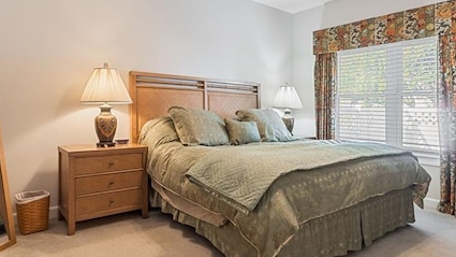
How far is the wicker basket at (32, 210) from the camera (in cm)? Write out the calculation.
Edges: (32, 190), (32, 233)
Physical span ≈ 36.3 cm
Span in pixels = 233 − 190 = 43 px
Focal length ≈ 300 px
Distance = focal length × physical span / span in pixels = 300 × 36.3 / 43 = 253.3 cm
